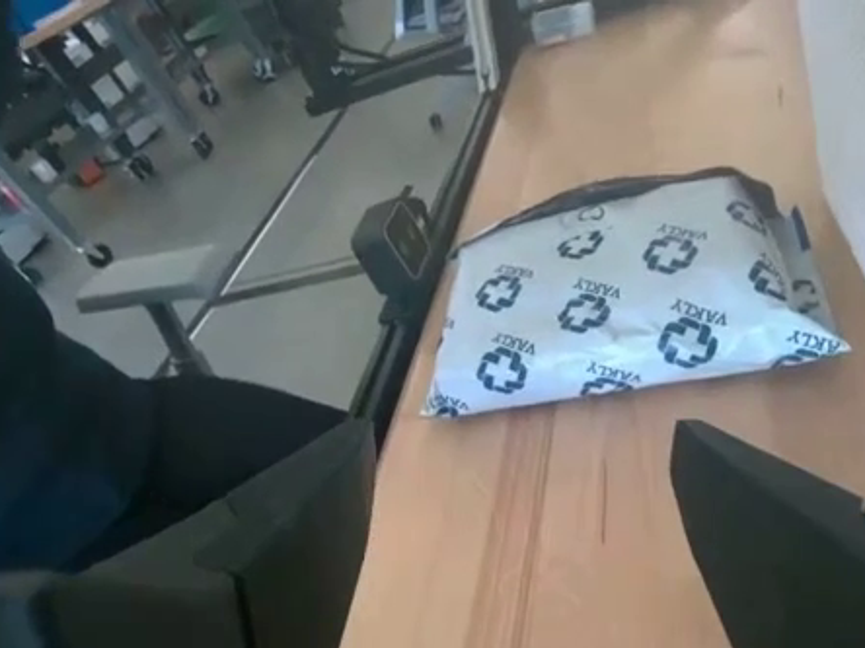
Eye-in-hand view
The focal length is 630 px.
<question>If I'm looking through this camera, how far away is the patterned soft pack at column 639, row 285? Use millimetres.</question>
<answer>Somewhere near 285 mm.</answer>
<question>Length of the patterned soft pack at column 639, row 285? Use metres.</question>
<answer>Roughly 0.183 m at its longest.</answer>
